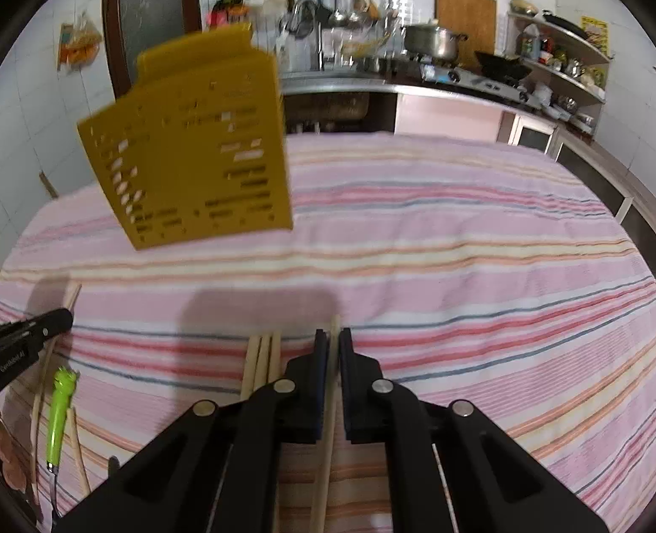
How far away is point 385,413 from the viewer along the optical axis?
2.57 inches

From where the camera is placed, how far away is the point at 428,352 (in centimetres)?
12.8

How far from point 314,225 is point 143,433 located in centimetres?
18.9

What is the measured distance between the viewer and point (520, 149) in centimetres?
31.7

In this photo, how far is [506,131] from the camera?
868 mm

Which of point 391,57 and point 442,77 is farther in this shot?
point 391,57

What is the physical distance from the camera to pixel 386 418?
6.4 centimetres

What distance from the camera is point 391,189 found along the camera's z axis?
0.749 feet

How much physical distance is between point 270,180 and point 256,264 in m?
0.059

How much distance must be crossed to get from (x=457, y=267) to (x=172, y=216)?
0.216 meters

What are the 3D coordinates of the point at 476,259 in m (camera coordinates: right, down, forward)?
(0.108, -0.005, 0.168)

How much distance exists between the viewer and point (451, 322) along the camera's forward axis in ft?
0.450

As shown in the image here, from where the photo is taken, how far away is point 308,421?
62 mm

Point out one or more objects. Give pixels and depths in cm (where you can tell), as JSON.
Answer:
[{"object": "pot", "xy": [432, 41]}, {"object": "green-handled utensil", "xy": [59, 413]}, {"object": "pink striped cloth", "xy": [458, 265], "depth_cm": 16.6}]

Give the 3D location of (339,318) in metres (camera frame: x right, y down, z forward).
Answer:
(0.007, 0.029, 0.144)

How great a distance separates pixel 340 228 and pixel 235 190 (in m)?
0.084

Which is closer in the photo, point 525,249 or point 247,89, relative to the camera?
point 247,89

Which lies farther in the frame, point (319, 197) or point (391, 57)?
point (391, 57)
